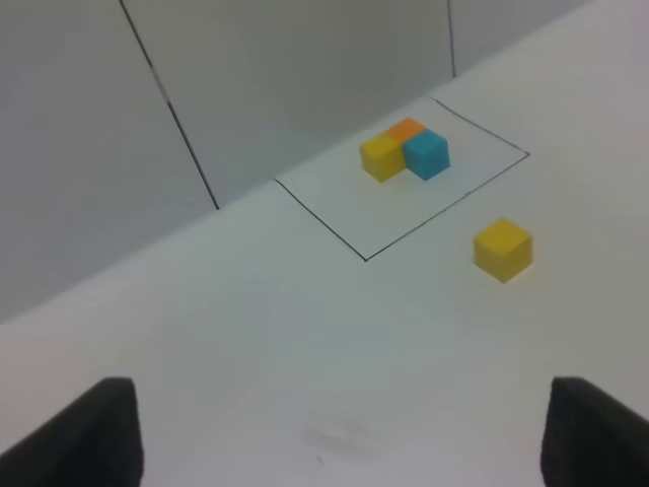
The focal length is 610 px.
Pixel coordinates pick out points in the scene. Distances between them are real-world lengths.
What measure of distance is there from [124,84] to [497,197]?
0.41 metres

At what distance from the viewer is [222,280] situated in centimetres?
69.0

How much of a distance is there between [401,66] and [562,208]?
29.6cm

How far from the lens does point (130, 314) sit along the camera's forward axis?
693mm

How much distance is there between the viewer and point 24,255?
0.69 metres

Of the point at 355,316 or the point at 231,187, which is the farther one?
the point at 231,187

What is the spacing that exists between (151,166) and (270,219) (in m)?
0.15

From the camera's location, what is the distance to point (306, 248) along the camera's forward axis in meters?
0.69

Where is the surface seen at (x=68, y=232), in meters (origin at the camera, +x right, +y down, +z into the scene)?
(-0.288, -0.008, 0.702)

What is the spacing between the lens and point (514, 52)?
2.806 ft

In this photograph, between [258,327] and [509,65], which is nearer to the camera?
[258,327]

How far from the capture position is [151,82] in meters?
0.66

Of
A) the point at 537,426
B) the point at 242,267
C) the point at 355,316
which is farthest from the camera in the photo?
the point at 242,267

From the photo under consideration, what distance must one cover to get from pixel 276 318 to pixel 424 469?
219 millimetres

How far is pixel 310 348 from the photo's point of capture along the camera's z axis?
0.59m

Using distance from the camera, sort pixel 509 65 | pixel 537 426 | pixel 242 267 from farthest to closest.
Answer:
pixel 509 65, pixel 242 267, pixel 537 426

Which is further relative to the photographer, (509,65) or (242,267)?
(509,65)

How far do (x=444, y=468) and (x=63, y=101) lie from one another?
494 mm

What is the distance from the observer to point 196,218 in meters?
0.77

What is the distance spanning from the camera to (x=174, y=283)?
0.71 metres

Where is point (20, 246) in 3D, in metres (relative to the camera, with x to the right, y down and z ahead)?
(-0.332, 0.006, 0.684)

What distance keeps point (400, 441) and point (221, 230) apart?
0.36 metres

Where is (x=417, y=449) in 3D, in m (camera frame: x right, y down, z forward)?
(0.074, 0.165, 0.488)
